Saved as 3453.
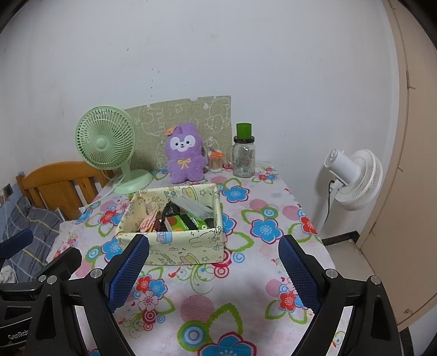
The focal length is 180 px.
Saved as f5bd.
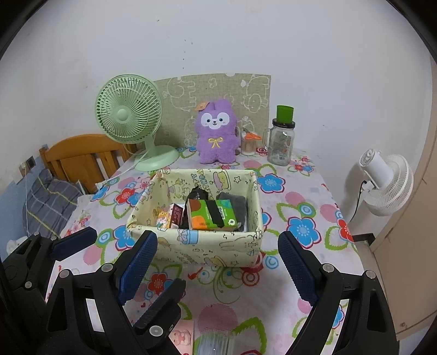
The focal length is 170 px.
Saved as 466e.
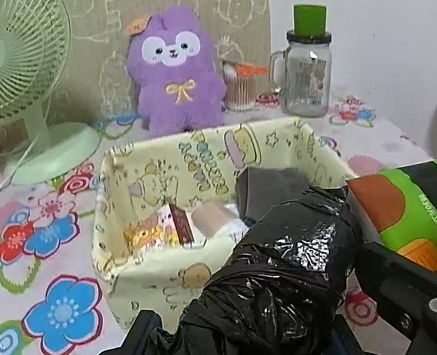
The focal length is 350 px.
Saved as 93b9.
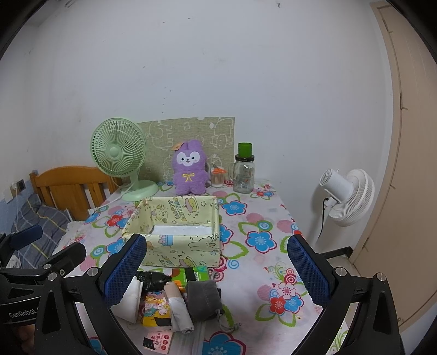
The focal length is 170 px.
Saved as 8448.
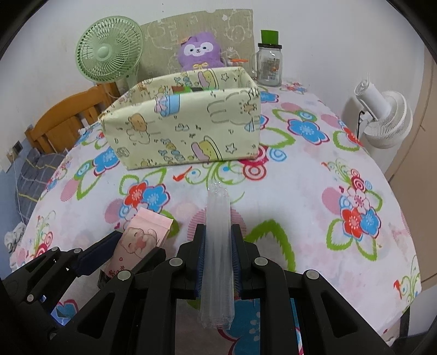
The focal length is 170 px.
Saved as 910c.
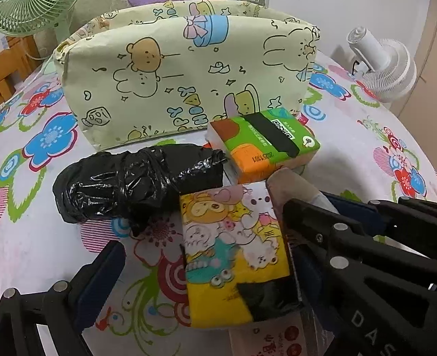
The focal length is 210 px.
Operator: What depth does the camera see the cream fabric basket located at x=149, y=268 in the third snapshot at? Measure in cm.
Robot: around 20 centimetres
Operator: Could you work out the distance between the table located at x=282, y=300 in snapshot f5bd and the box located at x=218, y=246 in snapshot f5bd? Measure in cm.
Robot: around 14 centimetres
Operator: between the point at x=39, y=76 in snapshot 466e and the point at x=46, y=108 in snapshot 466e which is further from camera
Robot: the point at x=46, y=108 in snapshot 466e
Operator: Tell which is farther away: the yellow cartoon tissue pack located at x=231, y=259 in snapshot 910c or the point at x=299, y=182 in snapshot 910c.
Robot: the point at x=299, y=182 in snapshot 910c
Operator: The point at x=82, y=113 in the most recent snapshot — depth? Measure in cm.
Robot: around 12 centimetres
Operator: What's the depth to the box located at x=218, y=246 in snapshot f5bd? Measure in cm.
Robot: around 21 centimetres
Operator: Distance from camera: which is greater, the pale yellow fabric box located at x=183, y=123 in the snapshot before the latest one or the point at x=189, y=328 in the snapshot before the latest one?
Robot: the pale yellow fabric box located at x=183, y=123 in the snapshot before the latest one
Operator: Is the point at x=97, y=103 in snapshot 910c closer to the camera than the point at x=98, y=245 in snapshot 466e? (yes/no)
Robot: yes
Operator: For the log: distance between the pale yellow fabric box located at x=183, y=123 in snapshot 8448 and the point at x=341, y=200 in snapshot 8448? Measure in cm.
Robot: around 21 centimetres
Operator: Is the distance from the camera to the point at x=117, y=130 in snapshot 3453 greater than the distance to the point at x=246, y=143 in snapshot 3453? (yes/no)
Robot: no
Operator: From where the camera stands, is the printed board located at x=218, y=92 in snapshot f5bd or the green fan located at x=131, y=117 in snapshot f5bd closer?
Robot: the green fan
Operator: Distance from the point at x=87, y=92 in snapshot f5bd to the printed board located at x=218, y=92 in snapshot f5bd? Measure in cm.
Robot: around 62 centimetres
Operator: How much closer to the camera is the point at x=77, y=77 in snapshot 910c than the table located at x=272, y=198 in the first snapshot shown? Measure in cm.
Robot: 41 centimetres
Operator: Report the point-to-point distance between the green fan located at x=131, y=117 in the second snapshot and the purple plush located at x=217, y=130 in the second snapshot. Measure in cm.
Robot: around 26 centimetres
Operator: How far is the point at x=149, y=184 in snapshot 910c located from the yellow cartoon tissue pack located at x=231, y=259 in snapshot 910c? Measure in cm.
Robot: around 6 centimetres
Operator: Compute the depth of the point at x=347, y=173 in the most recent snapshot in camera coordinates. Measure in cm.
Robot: around 16 centimetres
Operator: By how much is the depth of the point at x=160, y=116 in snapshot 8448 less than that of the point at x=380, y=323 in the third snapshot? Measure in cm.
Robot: 9 centimetres
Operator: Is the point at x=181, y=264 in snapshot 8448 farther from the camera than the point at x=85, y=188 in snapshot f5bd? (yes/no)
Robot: no
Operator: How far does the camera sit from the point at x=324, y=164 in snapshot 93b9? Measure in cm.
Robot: around 74 centimetres
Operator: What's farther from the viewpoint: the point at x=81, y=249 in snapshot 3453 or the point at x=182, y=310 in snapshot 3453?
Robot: the point at x=81, y=249 in snapshot 3453
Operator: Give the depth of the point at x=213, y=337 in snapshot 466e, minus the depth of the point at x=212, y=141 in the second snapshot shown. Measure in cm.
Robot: -41 centimetres
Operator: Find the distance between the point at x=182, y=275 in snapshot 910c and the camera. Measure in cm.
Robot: around 11 centimetres
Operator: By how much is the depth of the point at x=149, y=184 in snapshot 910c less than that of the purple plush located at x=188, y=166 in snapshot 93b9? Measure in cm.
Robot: 51 centimetres
